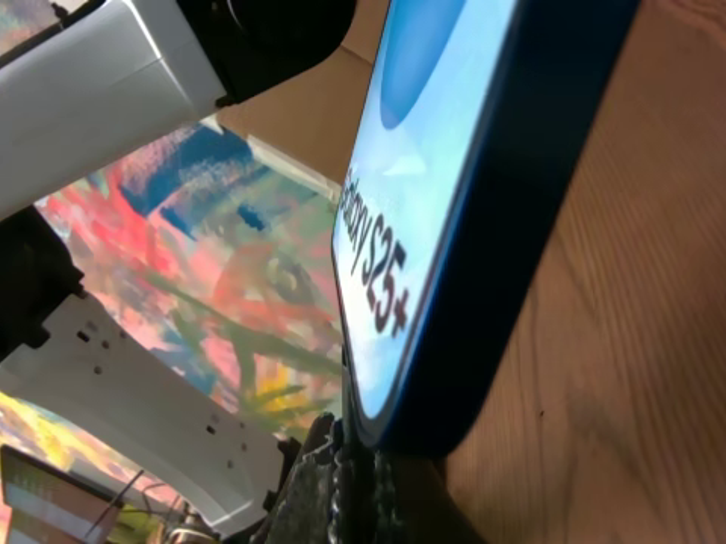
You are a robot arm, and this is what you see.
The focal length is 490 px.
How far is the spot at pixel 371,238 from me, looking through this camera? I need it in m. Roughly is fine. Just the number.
0.06
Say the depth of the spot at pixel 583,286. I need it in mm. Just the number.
415
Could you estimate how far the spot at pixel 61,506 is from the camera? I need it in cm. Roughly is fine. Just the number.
144
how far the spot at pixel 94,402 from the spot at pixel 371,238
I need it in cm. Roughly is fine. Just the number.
29
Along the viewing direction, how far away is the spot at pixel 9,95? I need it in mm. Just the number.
194
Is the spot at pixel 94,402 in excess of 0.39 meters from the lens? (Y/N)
N
